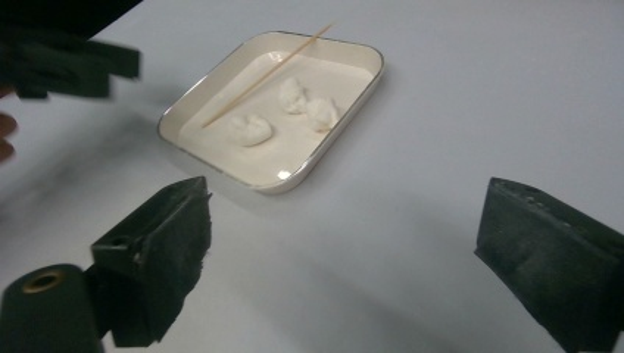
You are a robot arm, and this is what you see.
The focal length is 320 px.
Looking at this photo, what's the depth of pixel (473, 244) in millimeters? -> 162 millimeters
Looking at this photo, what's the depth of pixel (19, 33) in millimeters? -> 187 millimeters
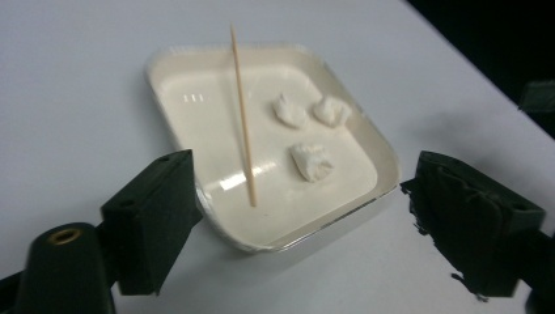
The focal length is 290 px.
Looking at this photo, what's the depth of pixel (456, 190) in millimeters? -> 76 millimeters
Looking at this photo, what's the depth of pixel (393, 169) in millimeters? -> 213 millimeters
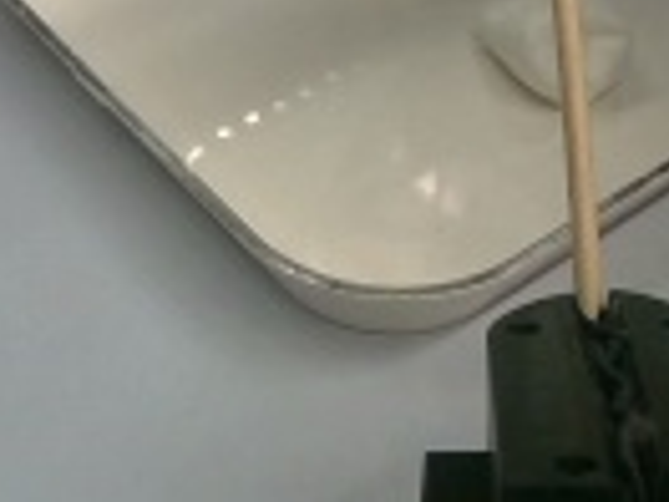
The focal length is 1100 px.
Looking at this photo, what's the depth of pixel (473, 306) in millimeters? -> 183 millimeters
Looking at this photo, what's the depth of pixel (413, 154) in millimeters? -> 214 millimeters
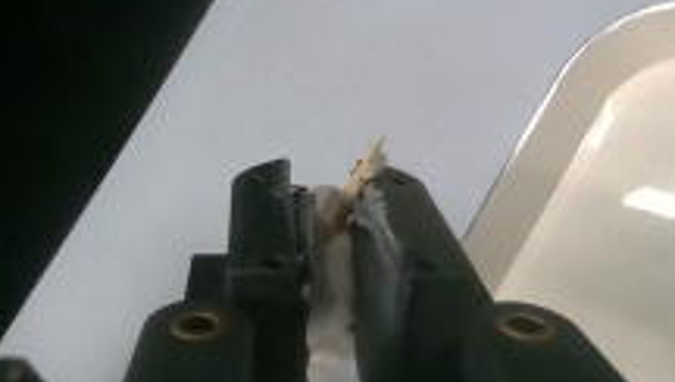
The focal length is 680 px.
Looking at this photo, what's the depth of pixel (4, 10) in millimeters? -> 861 millimeters
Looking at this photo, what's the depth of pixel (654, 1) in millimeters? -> 240 millimeters
